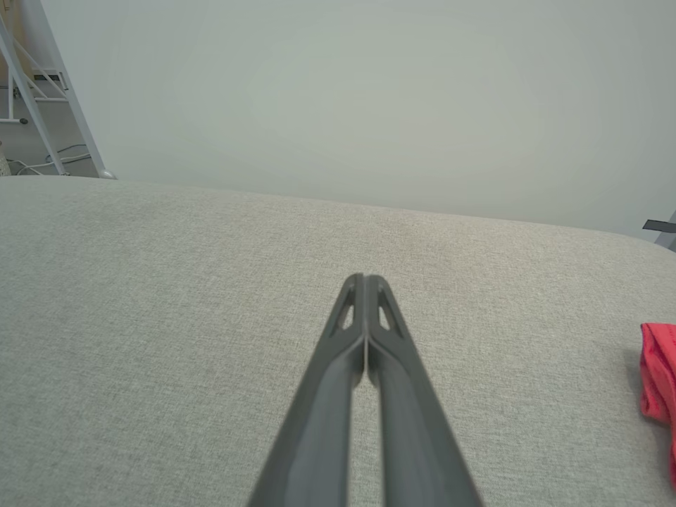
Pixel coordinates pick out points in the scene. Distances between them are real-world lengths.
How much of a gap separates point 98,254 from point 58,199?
0.177m

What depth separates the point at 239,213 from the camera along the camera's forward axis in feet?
1.422

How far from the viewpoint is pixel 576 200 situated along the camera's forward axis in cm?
60.3

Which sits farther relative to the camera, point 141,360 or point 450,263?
point 450,263

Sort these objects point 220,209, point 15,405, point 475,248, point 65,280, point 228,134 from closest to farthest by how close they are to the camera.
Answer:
point 15,405 < point 65,280 < point 475,248 < point 220,209 < point 228,134

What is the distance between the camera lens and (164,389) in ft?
0.789

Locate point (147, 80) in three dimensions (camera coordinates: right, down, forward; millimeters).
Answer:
(-362, -329, 661)

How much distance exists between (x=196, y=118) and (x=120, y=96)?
0.537 feet

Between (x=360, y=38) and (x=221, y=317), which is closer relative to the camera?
(x=221, y=317)

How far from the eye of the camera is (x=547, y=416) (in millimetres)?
225

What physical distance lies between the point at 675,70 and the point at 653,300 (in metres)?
0.377

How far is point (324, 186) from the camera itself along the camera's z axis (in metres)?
0.710

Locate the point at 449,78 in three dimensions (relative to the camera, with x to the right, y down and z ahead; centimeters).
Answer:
(17.7, -27.7, 53.6)

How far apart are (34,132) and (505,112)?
7.606 ft

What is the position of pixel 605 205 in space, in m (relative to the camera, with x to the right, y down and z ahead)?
(0.484, -0.087, 0.594)

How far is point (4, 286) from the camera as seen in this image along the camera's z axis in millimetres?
320

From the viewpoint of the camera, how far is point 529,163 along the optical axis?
0.583m

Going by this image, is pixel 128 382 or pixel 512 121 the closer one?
pixel 128 382

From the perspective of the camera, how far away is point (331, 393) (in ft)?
0.226

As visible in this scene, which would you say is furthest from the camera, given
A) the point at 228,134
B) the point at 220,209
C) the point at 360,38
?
the point at 228,134

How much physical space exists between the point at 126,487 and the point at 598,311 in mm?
386

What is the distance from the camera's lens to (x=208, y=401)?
0.770 ft

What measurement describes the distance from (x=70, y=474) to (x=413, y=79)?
1.991 feet
